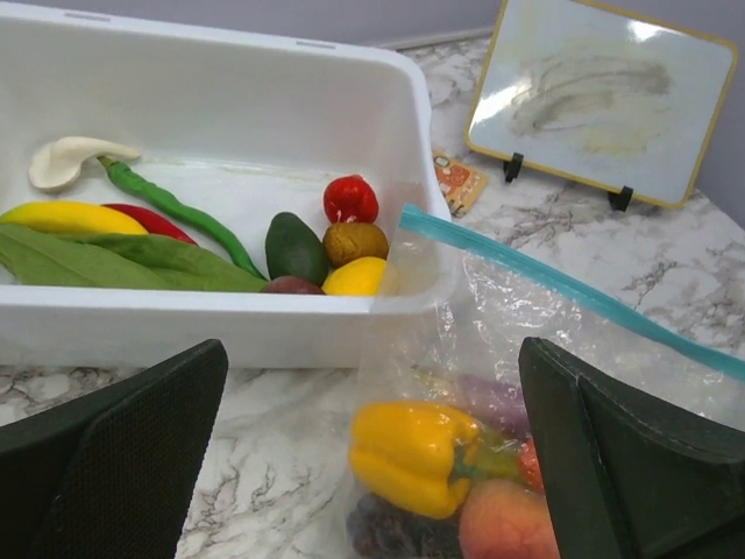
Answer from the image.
> Is the yellow pepper near (414, 437) more than 160 mm in width?
[a] No [b] Yes
[a] No
> How far is the yellow pepper near (414, 437) to the zipper near (427, 226)?
[a] 130 mm [b] 62 mm
[a] 130 mm
> How far is the green chili near (122, 177) located from the bag near (441, 488)?
[a] 953 mm [b] 651 mm [c] 445 mm
[c] 445 mm
